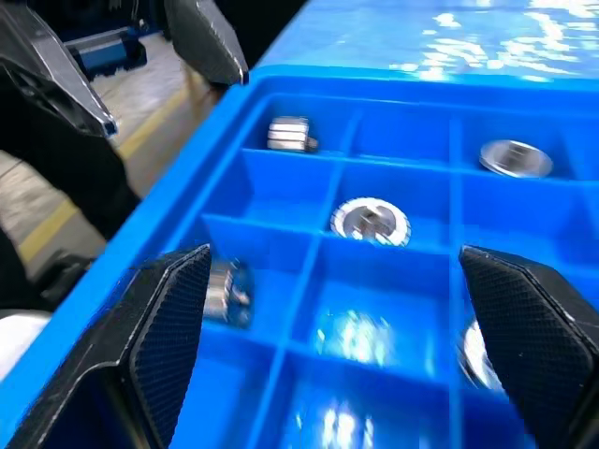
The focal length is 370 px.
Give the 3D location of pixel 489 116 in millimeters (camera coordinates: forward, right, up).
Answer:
(187, 99, 57)

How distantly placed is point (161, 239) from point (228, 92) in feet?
0.34

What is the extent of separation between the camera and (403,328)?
0.499 ft

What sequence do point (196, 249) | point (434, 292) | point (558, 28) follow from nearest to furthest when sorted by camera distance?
point (196, 249) → point (434, 292) → point (558, 28)

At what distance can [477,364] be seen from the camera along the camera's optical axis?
0.397 feet

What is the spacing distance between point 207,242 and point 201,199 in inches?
0.78

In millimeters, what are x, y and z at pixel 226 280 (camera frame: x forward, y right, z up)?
(148, -28, -22)

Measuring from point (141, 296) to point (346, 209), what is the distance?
116 mm

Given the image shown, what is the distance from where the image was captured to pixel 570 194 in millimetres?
157

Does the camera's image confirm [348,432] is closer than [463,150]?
Yes

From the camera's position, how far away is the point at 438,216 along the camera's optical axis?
0.18m

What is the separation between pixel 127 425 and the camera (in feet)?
0.20

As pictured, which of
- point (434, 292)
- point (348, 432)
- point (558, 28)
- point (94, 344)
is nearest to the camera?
point (94, 344)

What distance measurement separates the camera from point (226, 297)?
0.14m

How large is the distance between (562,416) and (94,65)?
0.18 m

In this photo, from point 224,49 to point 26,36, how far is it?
58mm

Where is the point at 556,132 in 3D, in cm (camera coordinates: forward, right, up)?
(18.3, 13.1, 4.8)

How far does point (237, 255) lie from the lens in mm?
171

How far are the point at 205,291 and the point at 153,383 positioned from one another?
3.4 cm

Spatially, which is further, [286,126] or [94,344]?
[286,126]

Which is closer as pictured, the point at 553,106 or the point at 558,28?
the point at 553,106

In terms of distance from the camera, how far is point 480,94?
0.18 metres

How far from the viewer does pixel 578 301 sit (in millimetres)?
67
